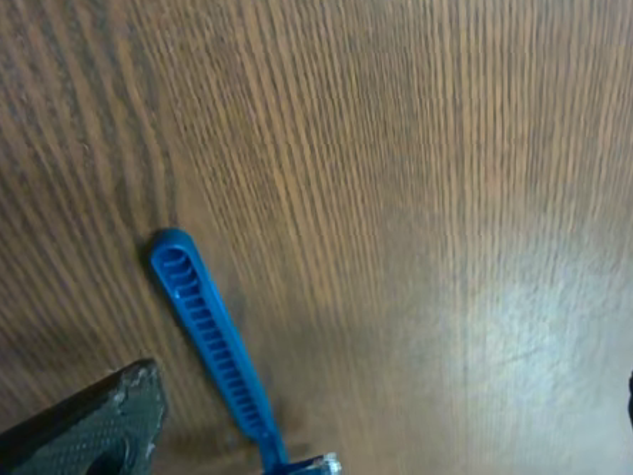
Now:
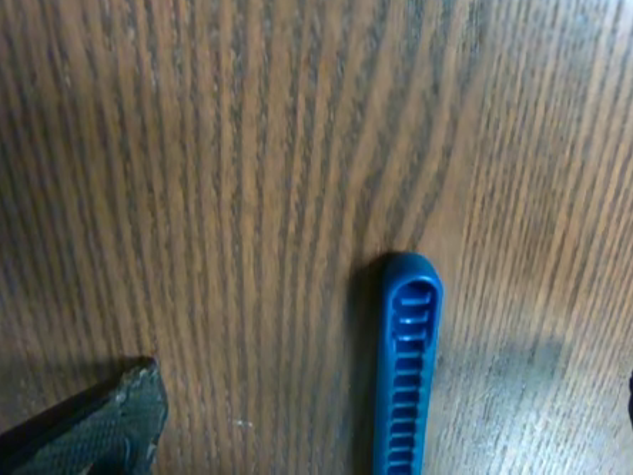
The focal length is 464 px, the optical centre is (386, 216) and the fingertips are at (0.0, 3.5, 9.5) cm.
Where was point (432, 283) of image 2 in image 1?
[182, 248]
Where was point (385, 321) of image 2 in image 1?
[160, 278]
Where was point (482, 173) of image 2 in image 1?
[199, 161]
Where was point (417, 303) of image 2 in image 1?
[175, 263]
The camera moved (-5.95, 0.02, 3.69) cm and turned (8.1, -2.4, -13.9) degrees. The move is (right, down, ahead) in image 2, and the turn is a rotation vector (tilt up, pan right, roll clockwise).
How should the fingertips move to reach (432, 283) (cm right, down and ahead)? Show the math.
In image 1: (182, 248)
Lens distortion: small
Corrected for the turn = (182, 248) rotated by (-8.1, 2.4, 13.9) degrees = (193, 265)
Disparity in x = 193 - 432 = -239 px
Pixels from centre = 193 - 386 = -193 px
Depth = (focal length * move right - pixels from centre * move ahead) / disparity = (464 * (-5.95) - (-193) * 3.69) / (-239) = (-2760.8 - (-712.17)) / (-239) = -2048.63 / (-239) = 8.6 cm
Right of the camera = (x - centre x) * depth / focal length = (432 - 386) * 8.6 / 464 = 0.9 cm
Down from the camera = (y - centre y) * depth / focal length = (283 - 216) * 8.6 / 464 = 1.2 cm
From the fingertips = (right, down, depth) - fingertips = (0.9, 1.2, 8.6) - (0.0, 3.5, 9.5) = (0.9, -2.3, -0.9) cm
If I closed now, would that point be between the fingertips? no
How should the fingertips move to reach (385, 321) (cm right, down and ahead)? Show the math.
In image 1: (160, 278)
Lens distortion: small
Corrected for the turn = (160, 278) rotated by (-8.1, 2.4, 13.9) degrees = (163, 289)
Disparity in x = 163 - 385 = -222 px
Pixels from centre = 163 - 386 = -223 px
Depth = (focal length * move right - pixels from centre * move ahead) / disparity = (464 * (-5.95) - (-223) * 3.69) / (-222) = (-2760.8 - (-822.87)) / (-222) = -1937.93 / (-222) = 8.7 cm
Right of the camera = (x - centre x) * depth / focal length = (385 - 386) * 8.7 / 464 = 0.0 cm
Down from the camera = (y - centre y) * depth / focal length = (321 - 216) * 8.7 / 464 = 2.0 cm
From the fingertips = (right, down, depth) - fingertips = (0.0, 2.0, 8.7) - (0.0, 3.5, 9.5) = (0.0, -1.5, -0.8) cm
If I closed now, would that point be between the fingertips? maybe
